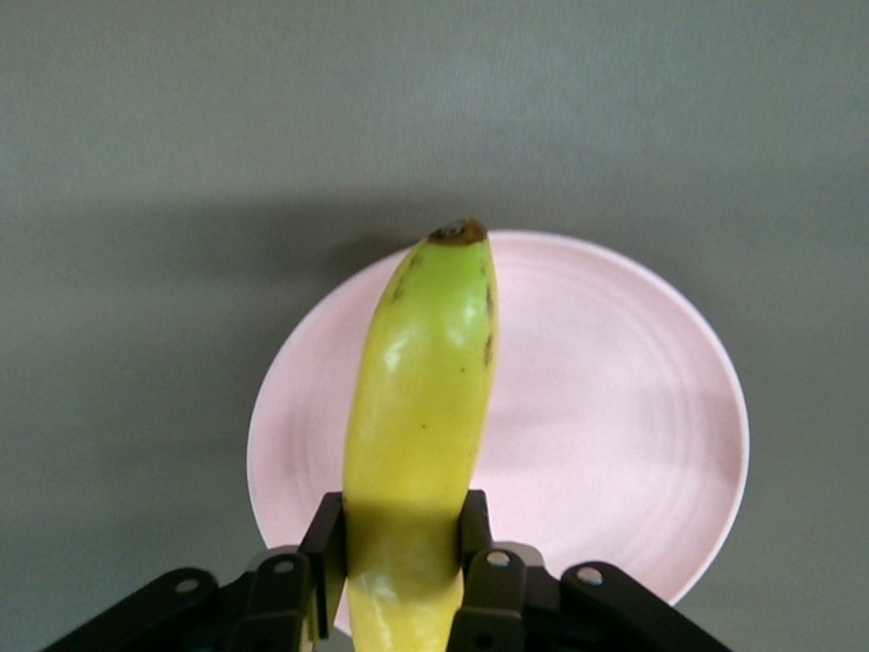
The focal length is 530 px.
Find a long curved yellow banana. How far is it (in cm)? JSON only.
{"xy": [427, 370], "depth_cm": 12.5}
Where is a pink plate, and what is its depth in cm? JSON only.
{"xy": [614, 455], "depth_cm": 22.3}
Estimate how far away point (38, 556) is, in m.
0.245
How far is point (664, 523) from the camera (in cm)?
22.5
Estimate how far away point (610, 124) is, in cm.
19.2
